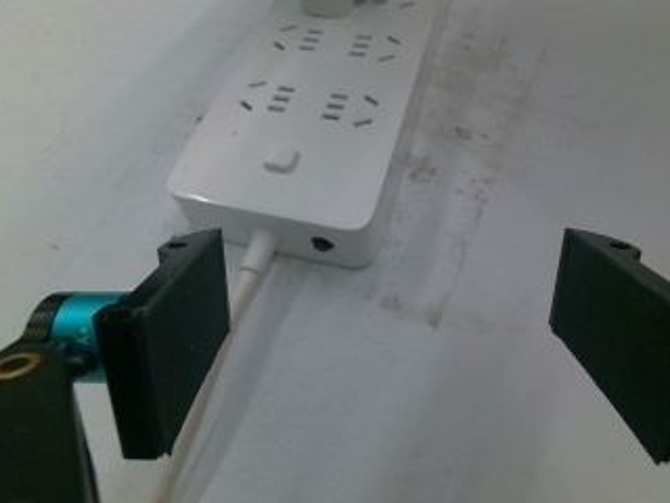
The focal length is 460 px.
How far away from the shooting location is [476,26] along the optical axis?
0.859 feet

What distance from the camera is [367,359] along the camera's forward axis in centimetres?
17.1

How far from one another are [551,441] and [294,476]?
8.8cm

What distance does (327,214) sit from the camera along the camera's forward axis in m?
0.171

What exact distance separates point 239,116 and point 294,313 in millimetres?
90

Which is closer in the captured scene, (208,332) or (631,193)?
(208,332)

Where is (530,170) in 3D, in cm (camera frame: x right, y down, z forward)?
(9.0, -3.7, 20.7)

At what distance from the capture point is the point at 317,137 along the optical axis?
7.49 inches

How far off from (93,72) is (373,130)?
0.192m

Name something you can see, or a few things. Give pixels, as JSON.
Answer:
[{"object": "white cord", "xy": [243, 292]}]

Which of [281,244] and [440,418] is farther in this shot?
[281,244]

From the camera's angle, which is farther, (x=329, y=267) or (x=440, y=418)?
(x=329, y=267)

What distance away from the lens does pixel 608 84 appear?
0.751 ft

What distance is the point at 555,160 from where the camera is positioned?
20.8 centimetres

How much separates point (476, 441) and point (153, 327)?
12.3 centimetres

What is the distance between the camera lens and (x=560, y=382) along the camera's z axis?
0.160 meters

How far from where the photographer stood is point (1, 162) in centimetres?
24.6

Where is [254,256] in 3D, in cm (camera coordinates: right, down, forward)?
(-3.2, 0.2, 18.0)
